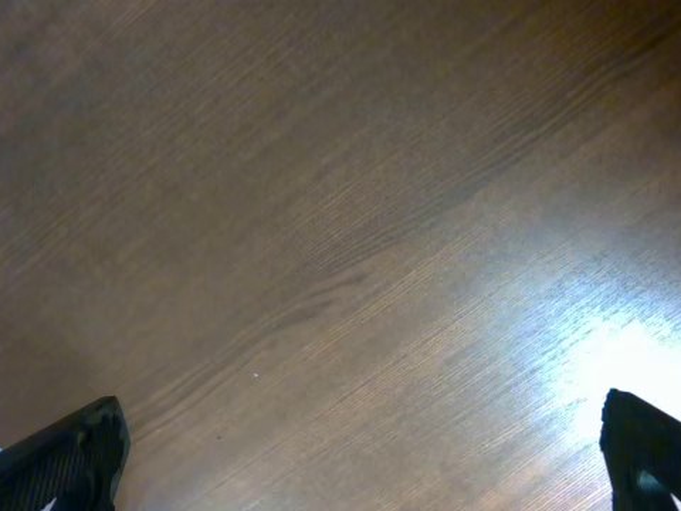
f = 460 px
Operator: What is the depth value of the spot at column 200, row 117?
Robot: 0.371m
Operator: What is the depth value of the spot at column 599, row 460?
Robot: 0.088m
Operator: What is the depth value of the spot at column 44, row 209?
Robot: 0.381m
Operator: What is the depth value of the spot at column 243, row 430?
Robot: 0.399m
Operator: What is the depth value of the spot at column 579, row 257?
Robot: 0.378m
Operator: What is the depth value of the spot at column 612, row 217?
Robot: 0.374m
